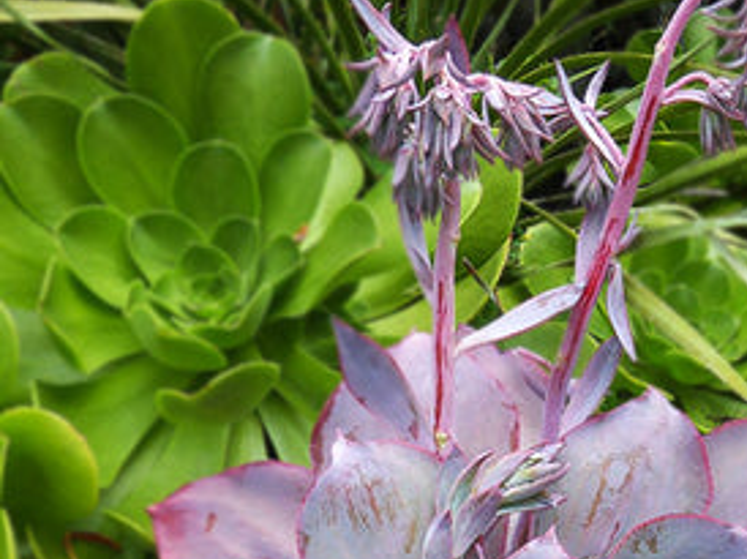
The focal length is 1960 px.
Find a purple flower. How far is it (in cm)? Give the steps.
Position in the image: (443, 110)
Edge pixels: (358, 66), (535, 159)
Span in the image = √((535 - 358)² + (159 - 66)²) = 200 px
Physical span ≈ 6.7 cm
Depth = focal length × physical span / span in the image = 1960 × 6.7 / 200 = 65.7 cm
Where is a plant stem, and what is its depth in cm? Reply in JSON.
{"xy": [625, 181], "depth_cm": 67.2}
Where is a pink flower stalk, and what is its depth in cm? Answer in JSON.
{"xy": [718, 99], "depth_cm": 67.0}
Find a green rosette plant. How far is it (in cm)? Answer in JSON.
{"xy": [723, 317], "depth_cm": 94.9}
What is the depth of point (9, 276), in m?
0.921
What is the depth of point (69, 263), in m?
0.898
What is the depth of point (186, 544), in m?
0.783
